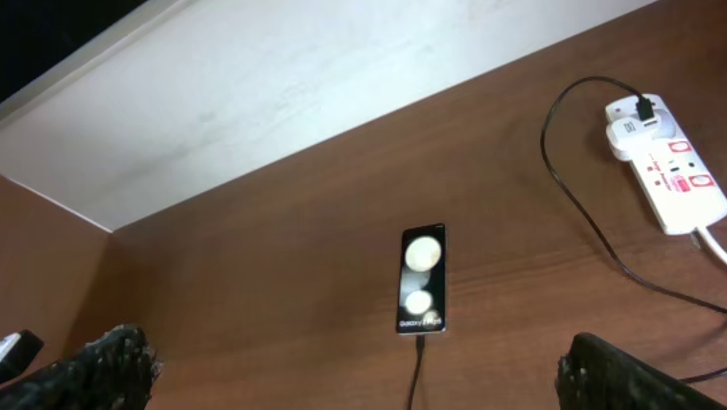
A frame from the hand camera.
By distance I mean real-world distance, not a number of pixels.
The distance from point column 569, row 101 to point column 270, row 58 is 0.511 m.
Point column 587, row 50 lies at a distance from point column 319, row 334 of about 0.634 m.
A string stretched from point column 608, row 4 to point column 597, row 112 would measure 0.212 m.
